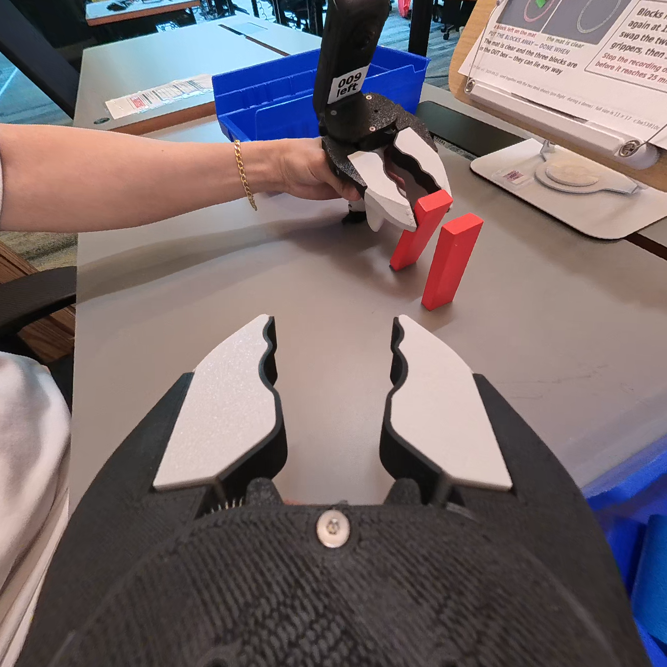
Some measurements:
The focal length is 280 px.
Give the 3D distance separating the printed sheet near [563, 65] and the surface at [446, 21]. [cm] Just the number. 213.0
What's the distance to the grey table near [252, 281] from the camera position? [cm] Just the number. 32.6
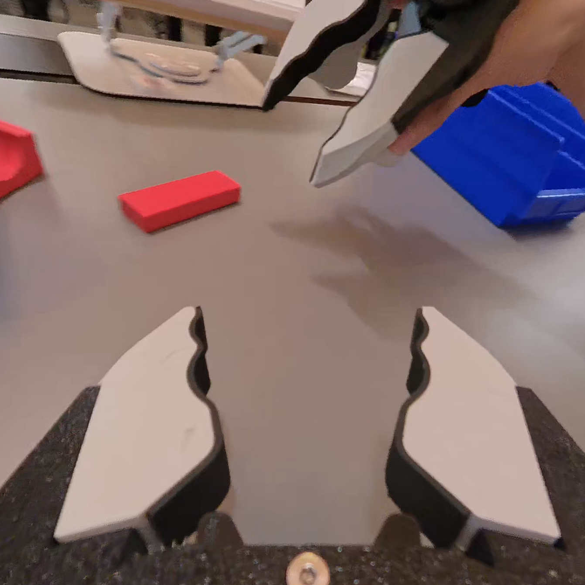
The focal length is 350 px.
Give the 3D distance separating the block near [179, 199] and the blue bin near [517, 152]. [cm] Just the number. 34.0
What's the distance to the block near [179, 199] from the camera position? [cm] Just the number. 28.0
